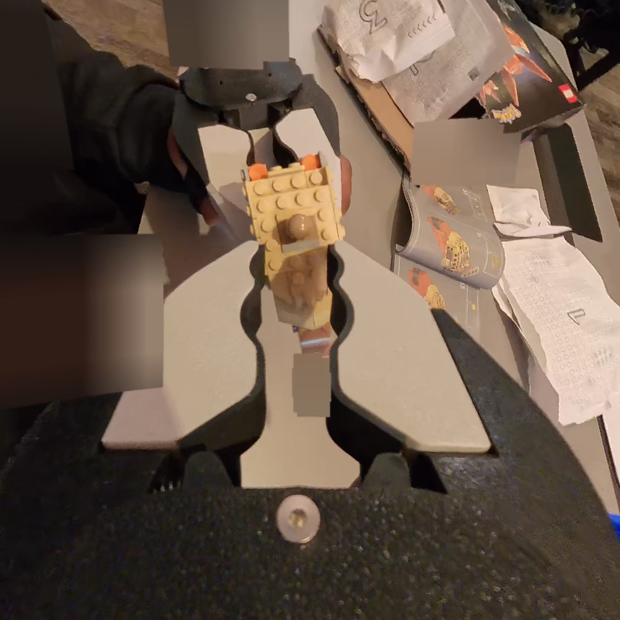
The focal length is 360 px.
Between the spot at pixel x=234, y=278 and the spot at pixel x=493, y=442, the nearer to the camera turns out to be the spot at pixel x=493, y=442.
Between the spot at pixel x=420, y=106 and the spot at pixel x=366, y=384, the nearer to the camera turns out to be the spot at pixel x=366, y=384.
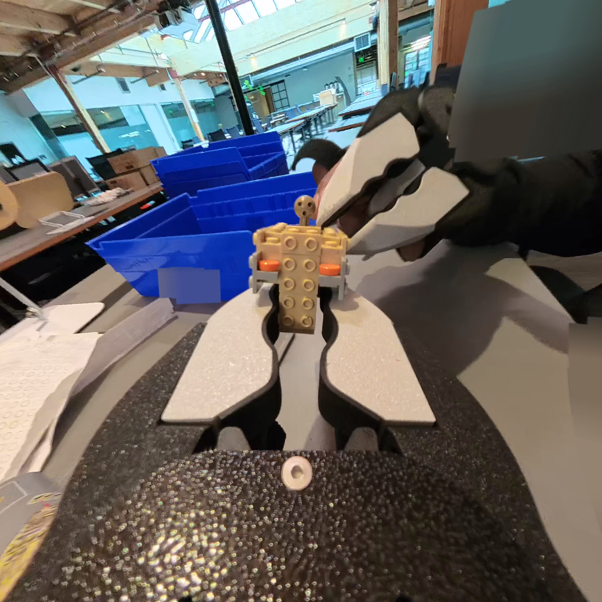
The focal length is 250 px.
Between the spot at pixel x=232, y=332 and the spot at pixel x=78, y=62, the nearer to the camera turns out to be the spot at pixel x=232, y=332.
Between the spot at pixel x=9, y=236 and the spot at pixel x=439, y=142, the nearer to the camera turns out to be the spot at pixel x=439, y=142.
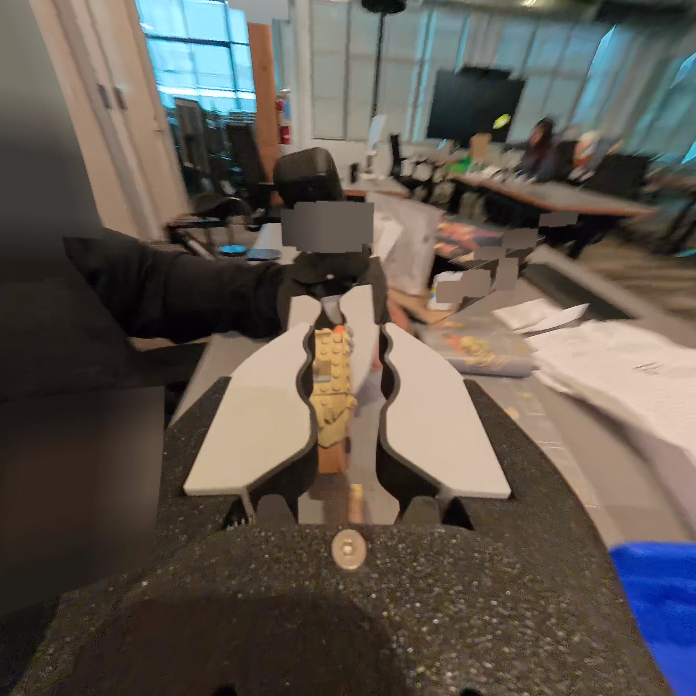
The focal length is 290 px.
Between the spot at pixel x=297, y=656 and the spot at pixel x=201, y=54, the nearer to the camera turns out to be the spot at pixel x=297, y=656.
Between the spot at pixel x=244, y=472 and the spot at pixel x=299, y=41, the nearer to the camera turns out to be the spot at pixel x=244, y=472.
